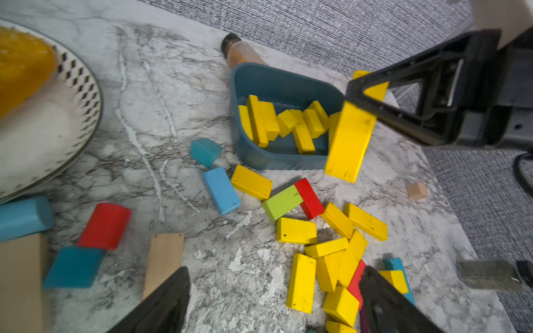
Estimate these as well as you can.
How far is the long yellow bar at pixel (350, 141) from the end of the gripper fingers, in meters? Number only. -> 0.137
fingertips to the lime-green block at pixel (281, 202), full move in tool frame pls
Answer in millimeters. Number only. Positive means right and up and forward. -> [14, -74, 158]
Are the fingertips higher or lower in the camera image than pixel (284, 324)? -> higher
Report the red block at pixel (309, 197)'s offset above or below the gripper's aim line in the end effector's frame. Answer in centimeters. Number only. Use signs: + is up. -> -8.2
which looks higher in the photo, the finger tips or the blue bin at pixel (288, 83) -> the blue bin at pixel (288, 83)
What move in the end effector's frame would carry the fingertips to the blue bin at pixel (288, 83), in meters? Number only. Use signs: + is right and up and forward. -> [0.031, 0.066, 0.308]
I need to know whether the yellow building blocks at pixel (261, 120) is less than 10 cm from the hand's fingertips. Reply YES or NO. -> NO
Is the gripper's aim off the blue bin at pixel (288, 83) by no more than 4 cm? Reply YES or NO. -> NO
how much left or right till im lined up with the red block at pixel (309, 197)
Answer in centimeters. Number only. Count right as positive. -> 6.0
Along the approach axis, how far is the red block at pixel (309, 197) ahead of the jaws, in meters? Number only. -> 0.182
